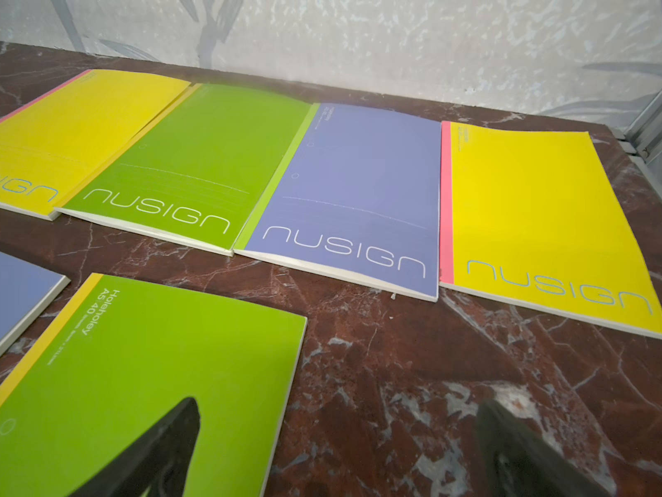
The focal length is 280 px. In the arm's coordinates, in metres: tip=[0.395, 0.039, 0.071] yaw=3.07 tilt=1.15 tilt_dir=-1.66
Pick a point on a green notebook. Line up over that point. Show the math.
Green notebook: at (141, 378)
Spot straight below the gripper: (334, 438)
Error right in the image ≈ -0.106 m
Error up in the image ≈ 0.023 m
Image right, in the arm's axes = (cos(yaw), sin(yaw)) = (cos(3.07), sin(3.07)) = (-0.997, 0.072)
Image up, in the arm's axes = (-sin(yaw), cos(yaw)) = (-0.072, -0.997)
Move = error right × image right + error up × image up = -0.106 × (-0.997, 0.072) + 0.023 × (-0.072, -0.997) = (0.104, -0.031) m
Goal = tip + move = (0.395, 0.039) + (0.104, -0.031) = (0.499, 0.008) m
Distance to move = √(0.104² + (-0.031)²) = 0.109 m
Lined up before moving (within 0.02 m)? 0.109 ≥ 0.02, so no
